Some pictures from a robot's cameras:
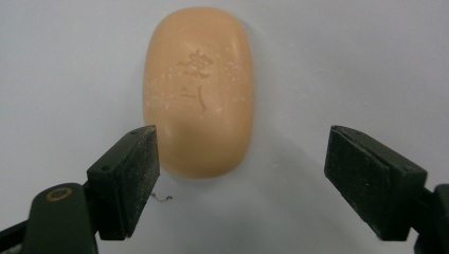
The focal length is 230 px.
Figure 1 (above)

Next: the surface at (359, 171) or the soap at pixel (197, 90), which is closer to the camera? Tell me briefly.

The closer one is the surface at (359, 171).

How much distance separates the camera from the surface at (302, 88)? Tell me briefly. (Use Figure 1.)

The camera is 13.1 cm from the surface at (302, 88).

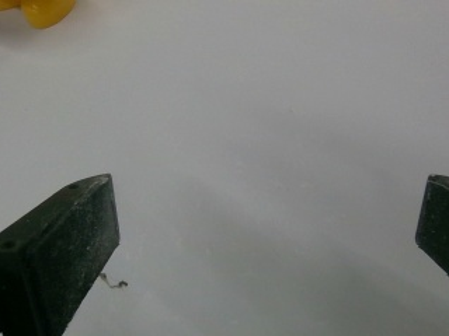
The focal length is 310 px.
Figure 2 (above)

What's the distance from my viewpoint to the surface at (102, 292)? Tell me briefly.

Roughly 12.7 cm.

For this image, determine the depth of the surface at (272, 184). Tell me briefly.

It's about 14.1 cm away.

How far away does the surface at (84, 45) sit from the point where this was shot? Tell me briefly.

It's about 22.8 cm away.

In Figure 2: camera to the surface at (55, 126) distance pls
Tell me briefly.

I'd estimate 18.5 cm.

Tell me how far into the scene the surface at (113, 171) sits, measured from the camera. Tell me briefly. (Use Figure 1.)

6.3 cm, roughly.

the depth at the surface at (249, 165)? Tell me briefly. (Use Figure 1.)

It's 12.9 cm away.

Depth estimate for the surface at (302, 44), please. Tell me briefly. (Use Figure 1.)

The surface at (302, 44) sits about 13.3 cm away.

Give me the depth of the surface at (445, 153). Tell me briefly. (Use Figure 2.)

Roughly 13.6 cm from the viewpoint.

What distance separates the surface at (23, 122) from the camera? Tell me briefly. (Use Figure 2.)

19.1 cm, roughly.

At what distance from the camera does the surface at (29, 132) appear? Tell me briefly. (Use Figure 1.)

That's 14.0 cm.

